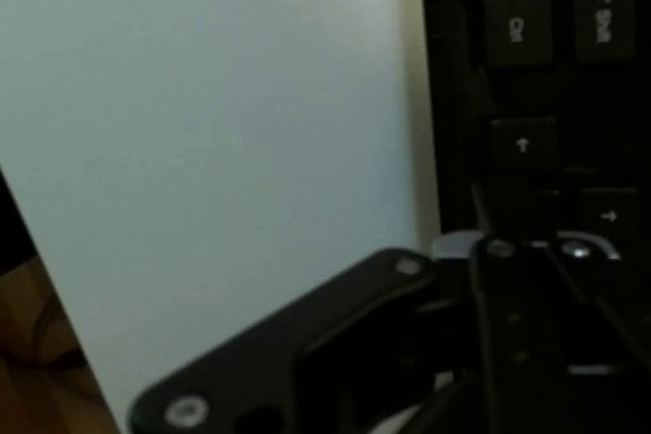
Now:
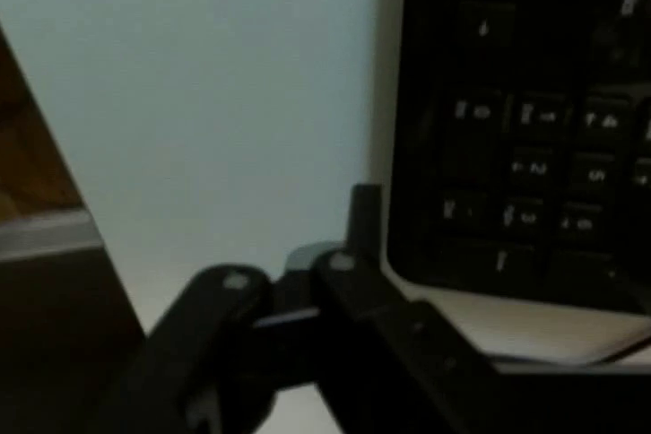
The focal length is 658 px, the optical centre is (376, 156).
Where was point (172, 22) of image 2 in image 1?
[222, 297]
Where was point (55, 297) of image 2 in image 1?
out of view
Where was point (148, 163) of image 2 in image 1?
out of view
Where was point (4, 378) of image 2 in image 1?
out of view
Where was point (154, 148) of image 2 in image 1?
hidden
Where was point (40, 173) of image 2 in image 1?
hidden
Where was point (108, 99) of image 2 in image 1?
hidden
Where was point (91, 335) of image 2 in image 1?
out of view
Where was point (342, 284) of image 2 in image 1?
on the gripper
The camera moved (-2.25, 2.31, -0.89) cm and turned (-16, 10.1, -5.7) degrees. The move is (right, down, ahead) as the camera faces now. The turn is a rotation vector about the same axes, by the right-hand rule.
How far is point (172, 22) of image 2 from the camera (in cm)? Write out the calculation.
In image 1: (222, 297)
Lens distortion: small
With the camera's turn undone = (222, 297) rotated by (16, -10.1, 5.7) degrees = (92, 91)
Disparity in x = 92 - 172 = -80 px
Pixels from centre = 92 - 376 = -284 px
Depth = (focal length * move right - pixels from centre * move ahead) / disparity = (658 * (-2.25) - (-284) * (-0.89)) / (-80) = (-1480.5 - 252.76) / (-80) = -1733.26 / (-80) = 21.7 cm
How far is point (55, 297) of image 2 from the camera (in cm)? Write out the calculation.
In image 1: out of view, so can't triangulate
Depth by eye ≈ 91.9 cm
